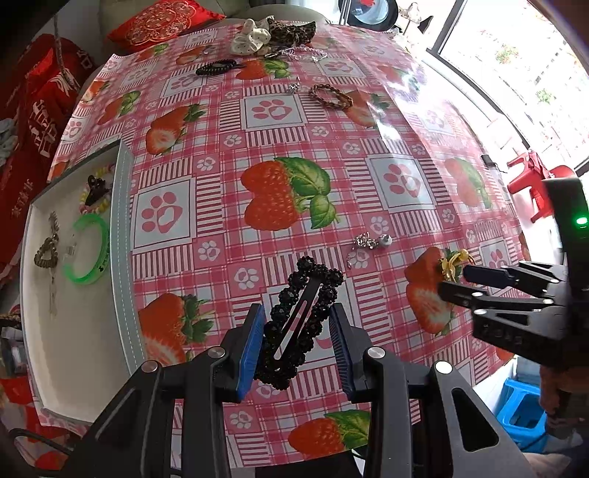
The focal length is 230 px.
How wide is the black beaded hair clip at (272, 370) where the fingers would close on it? Round it.
1 inch.
Find the depth of the silver hair clip at (363, 241). Round it.
8 inches.
Straight-line distance, the silver hair clip at (363, 241) to the black beaded hair clip at (272, 370)? Round it.
5 inches.
